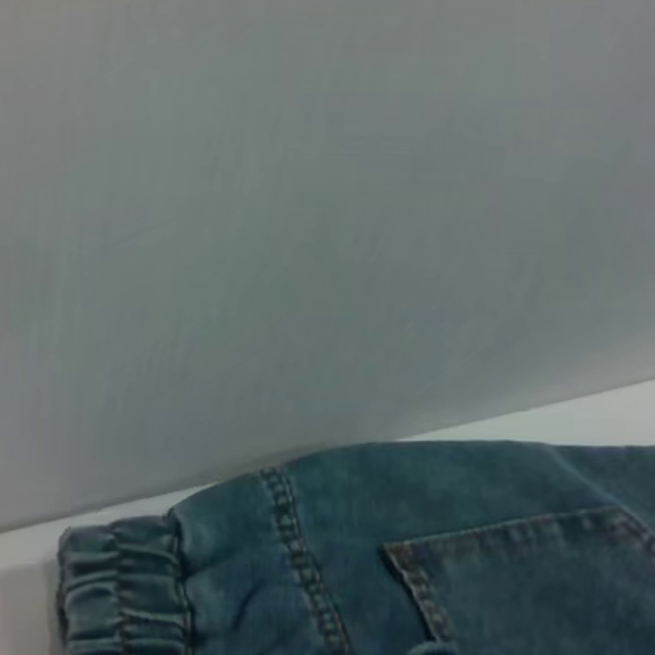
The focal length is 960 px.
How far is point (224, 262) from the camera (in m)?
0.320
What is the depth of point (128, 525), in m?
0.368
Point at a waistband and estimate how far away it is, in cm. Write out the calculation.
Position in the image: (126, 591)
Edge pixels: (57, 588), (183, 588)
Apparent span = 183 - 57 = 126 px
Physical span ≈ 4.6 cm
Distance = focal length × physical span / apparent span = 960 × 4.6 / 126 = 35.0 cm
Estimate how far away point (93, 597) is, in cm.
34.3
